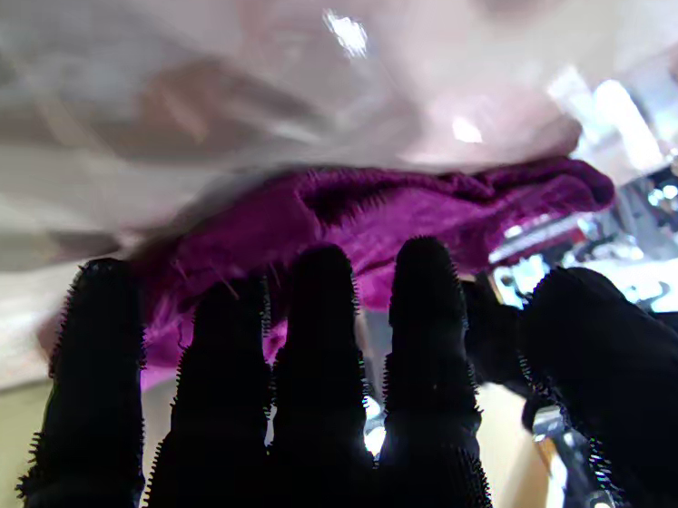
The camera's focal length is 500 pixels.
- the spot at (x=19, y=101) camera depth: 0.07 metres
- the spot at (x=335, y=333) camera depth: 0.11 metres
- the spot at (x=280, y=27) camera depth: 0.08 metres
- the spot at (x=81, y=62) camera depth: 0.06 metres
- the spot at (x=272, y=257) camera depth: 0.12 metres
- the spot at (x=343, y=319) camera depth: 0.11 metres
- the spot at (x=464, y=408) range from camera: 0.10 metres
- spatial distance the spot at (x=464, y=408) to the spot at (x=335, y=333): 0.03 metres
